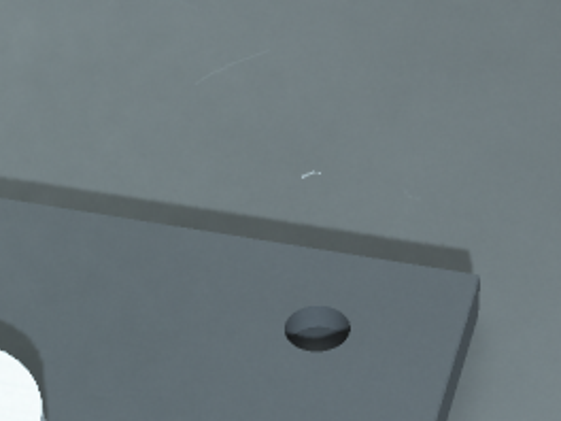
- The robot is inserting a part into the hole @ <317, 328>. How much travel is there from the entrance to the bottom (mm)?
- 6 millimetres.
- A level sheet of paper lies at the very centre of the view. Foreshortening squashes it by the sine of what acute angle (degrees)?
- 40°.
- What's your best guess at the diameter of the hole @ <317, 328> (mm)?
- 14 millimetres.
